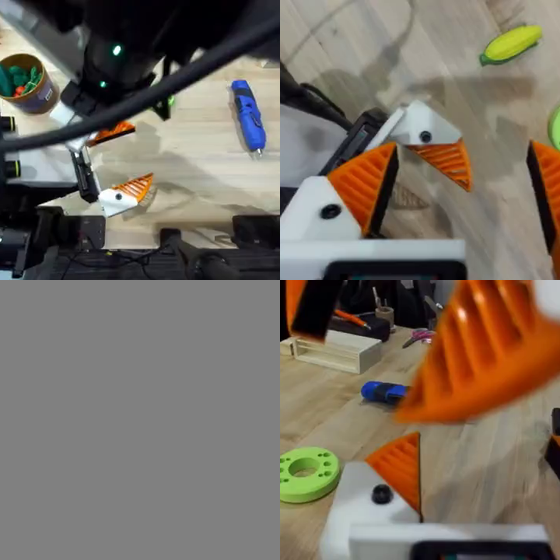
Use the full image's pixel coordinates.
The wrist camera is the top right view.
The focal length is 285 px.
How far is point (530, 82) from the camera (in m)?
0.417
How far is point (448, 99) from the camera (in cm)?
41.9
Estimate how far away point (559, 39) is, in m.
0.407
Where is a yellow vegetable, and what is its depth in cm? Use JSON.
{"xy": [511, 43], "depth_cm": 37.8}
